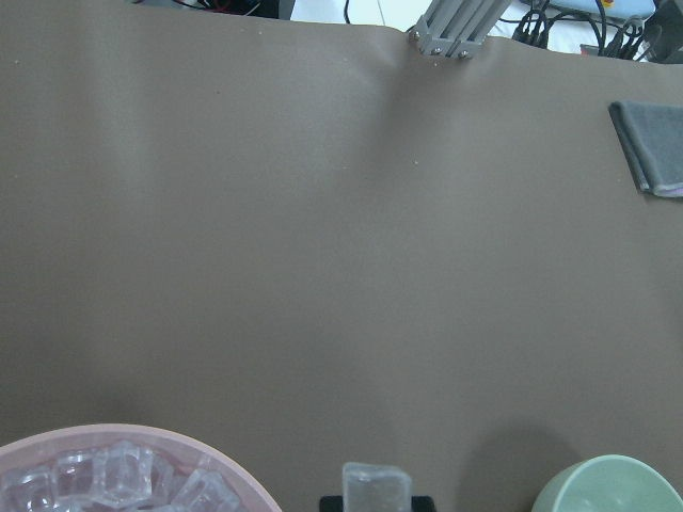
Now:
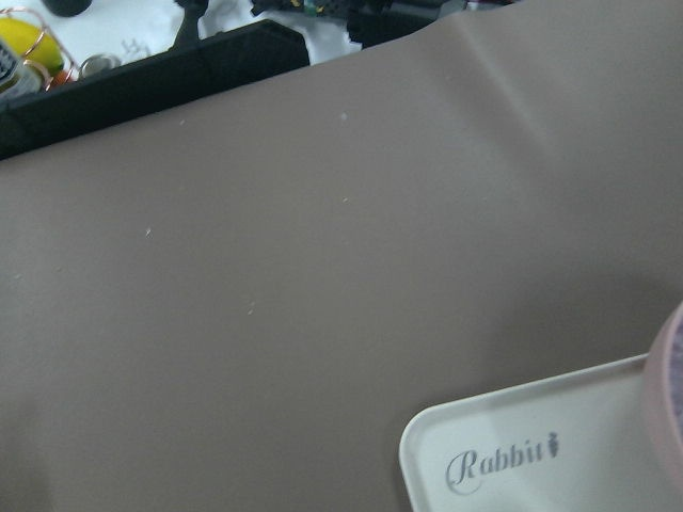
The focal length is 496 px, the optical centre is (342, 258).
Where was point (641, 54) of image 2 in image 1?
[268, 127]
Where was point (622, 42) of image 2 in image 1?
[256, 105]
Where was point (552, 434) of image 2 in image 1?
out of view
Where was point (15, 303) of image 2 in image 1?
out of view
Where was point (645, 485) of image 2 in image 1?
out of view
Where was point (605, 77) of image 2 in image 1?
[211, 137]
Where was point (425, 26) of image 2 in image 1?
out of view
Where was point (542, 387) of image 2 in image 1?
out of view
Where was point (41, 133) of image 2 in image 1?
out of view
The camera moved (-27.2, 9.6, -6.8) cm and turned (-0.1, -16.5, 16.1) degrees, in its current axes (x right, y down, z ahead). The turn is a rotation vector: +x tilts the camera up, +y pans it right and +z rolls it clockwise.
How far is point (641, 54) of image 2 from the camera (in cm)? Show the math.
Match in image 1: (268, 127)
Lens distortion: small
Corrected for the turn = (268, 127) rotated by (0.1, 16.5, -16.1) degrees = (377, 133)
Shift in x = 377 - 641 = -264 px
Pixels from centre = 377 - 342 = 35 px
Depth = (focal length × move right - pixels from centre × move ahead) / shift = (496 × (-27.2) - 35 × (-6.8)) / (-264) = (-13491.2 - (-238)) / (-264) = -13253.2 / (-264) = 50.2 cm
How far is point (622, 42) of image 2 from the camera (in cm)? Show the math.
Match in image 1: (256, 105)
Lens distortion: small
Corrected for the turn = (256, 105) rotated by (0.1, 16.5, -16.1) degrees = (360, 117)
Shift in x = 360 - 622 = -262 px
Pixels from centre = 360 - 342 = 18 px
Depth = (focal length × move right - pixels from centre × move ahead) / shift = (496 × (-27.2) - 18 × (-6.8)) / (-262) = (-13491.2 - (-122.4)) / (-262) = -13368.8 / (-262) = 51.0 cm
